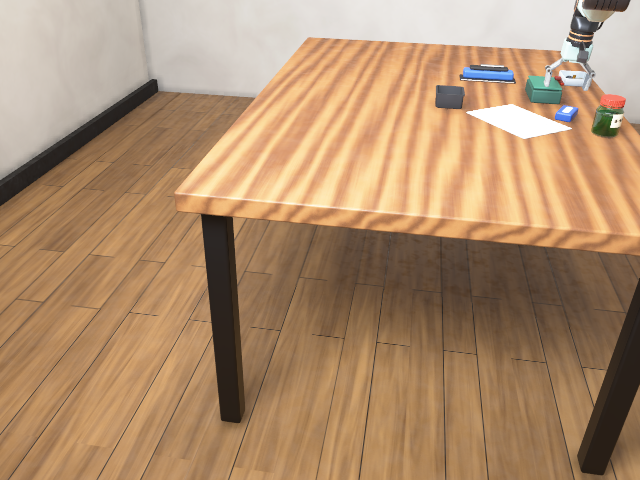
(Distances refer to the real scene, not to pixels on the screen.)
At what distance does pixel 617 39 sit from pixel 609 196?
2.945 metres

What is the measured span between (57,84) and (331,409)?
2.507 meters

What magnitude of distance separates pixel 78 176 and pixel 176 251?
3.207 feet

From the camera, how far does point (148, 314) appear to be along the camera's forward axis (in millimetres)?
2102

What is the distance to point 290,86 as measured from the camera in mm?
1975

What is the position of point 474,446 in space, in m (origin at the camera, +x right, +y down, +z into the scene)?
(0.424, 0.566, 1.626)

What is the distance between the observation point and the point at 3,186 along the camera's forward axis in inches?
109.86

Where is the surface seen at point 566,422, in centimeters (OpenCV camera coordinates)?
(70.9, 52.5, 170.6)

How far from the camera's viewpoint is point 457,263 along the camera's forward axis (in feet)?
7.955

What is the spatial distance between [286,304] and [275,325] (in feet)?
0.413

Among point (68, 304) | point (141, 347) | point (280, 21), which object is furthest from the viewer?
point (280, 21)

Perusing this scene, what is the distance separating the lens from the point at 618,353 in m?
1.379

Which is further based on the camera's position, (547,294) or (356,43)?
(356,43)

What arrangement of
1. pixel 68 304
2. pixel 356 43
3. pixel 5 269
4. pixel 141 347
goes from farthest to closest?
pixel 356 43 → pixel 5 269 → pixel 68 304 → pixel 141 347

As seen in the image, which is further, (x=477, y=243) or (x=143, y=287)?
(x=477, y=243)

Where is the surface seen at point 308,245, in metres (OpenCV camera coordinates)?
(-0.049, 0.023, 2.527)

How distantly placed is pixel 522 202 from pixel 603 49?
305.1 cm

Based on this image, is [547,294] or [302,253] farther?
[302,253]

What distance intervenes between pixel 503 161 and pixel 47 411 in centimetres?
143.5

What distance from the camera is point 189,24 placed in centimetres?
410.4

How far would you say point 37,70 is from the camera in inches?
120.75

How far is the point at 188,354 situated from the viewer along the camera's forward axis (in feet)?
6.319

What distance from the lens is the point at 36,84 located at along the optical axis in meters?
3.070
